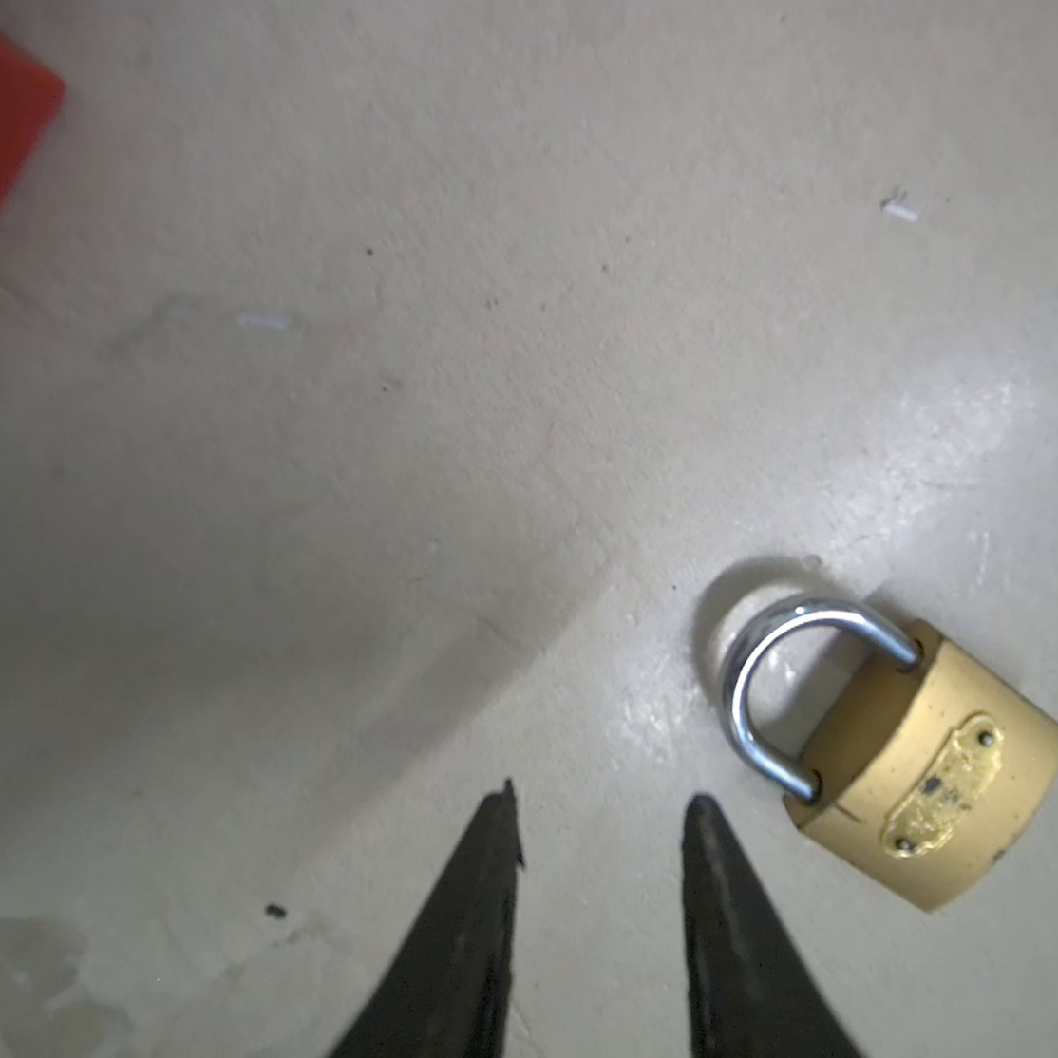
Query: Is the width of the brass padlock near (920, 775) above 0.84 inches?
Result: Yes
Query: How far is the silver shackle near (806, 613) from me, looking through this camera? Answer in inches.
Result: 5.2
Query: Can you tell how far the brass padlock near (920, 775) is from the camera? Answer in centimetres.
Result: 12.7
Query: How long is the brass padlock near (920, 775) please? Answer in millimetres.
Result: 70
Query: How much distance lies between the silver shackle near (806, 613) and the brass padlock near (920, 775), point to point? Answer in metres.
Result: 0.037
